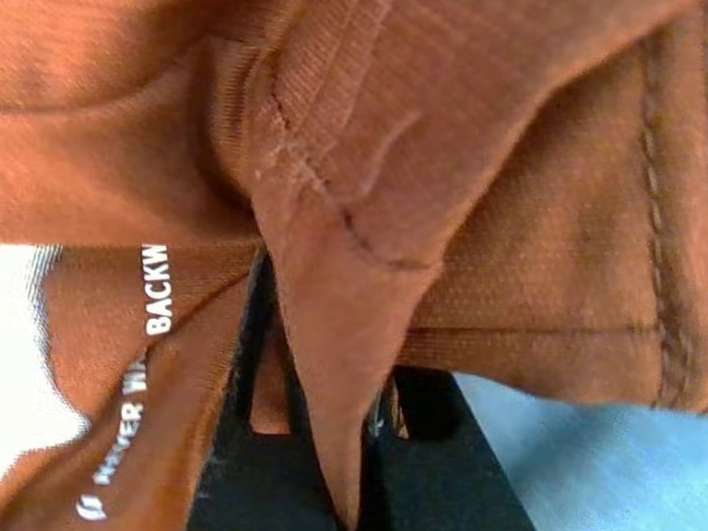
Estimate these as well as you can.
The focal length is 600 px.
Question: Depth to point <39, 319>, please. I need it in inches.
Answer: 4.8 inches

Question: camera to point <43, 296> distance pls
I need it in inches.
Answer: 4.8 inches

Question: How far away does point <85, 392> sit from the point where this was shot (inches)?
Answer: 5.1 inches

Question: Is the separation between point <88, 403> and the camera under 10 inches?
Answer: yes

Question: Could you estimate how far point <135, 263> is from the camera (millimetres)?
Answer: 124 millimetres

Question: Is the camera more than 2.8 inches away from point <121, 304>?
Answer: yes

